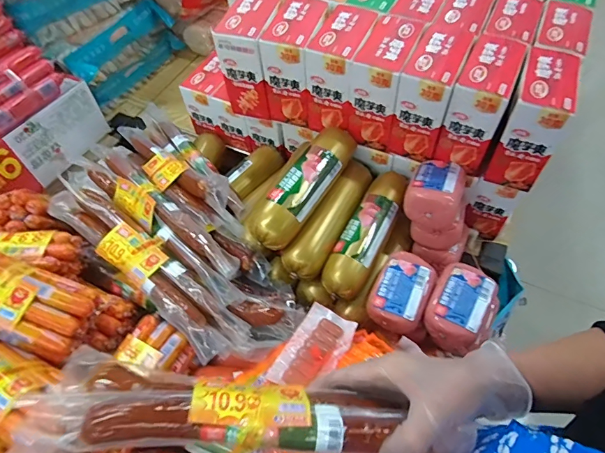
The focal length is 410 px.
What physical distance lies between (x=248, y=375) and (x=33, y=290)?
0.250 m

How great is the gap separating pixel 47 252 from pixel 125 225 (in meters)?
0.092

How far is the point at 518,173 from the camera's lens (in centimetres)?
52.9

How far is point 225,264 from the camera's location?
52.7cm

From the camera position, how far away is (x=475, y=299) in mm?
492

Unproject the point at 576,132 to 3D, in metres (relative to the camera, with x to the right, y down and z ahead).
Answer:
(1.028, -0.355, 1.484)

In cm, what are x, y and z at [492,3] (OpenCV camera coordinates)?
(26.7, -31.5, 56.5)

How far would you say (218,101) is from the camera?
716mm

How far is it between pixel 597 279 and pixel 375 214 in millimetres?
1141

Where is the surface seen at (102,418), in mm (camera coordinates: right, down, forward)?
(-137, 132, 294)

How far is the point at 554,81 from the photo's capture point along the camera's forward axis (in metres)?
0.464

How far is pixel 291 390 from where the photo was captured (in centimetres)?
34.2

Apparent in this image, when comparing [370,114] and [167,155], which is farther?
[167,155]

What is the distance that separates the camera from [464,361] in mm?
332

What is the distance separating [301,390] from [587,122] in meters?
1.616

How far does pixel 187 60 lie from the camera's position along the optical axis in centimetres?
96.5

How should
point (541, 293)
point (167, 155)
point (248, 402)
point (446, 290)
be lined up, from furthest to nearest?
point (541, 293), point (167, 155), point (446, 290), point (248, 402)

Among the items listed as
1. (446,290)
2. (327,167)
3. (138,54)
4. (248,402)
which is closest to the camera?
(248,402)

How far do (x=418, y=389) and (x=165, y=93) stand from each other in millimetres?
837

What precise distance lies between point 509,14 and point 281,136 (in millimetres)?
378

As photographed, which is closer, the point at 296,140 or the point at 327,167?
the point at 327,167

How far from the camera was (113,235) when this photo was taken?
554 mm

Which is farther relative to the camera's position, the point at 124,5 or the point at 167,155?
the point at 124,5
